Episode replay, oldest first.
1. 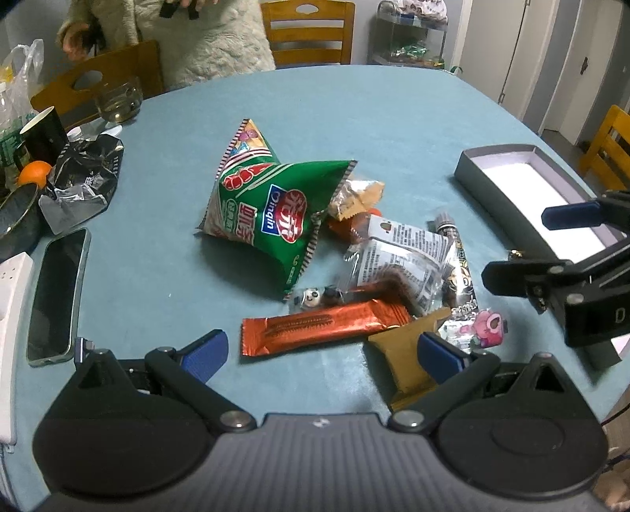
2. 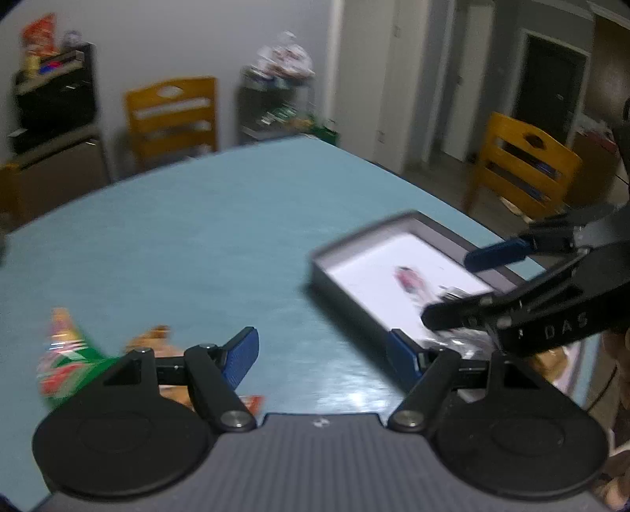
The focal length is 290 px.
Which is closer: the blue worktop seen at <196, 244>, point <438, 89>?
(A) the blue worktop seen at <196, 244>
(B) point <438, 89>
(A)
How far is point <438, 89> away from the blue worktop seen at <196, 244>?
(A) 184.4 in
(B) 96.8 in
(B)
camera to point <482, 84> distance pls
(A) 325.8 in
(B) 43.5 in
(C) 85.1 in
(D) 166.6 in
(C)
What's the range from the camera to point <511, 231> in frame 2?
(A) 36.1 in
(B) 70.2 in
(B)
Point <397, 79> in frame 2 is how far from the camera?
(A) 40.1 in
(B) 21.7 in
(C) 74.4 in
(C)
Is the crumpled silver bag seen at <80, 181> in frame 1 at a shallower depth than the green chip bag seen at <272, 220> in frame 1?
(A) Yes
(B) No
(B)
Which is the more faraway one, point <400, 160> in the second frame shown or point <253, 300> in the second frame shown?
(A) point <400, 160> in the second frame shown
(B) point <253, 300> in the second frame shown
(A)
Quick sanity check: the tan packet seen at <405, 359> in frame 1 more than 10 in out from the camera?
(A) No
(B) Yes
(A)
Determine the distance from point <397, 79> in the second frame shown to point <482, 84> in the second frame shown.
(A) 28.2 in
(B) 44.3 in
(B)
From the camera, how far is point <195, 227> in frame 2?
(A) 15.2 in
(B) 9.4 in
(A)
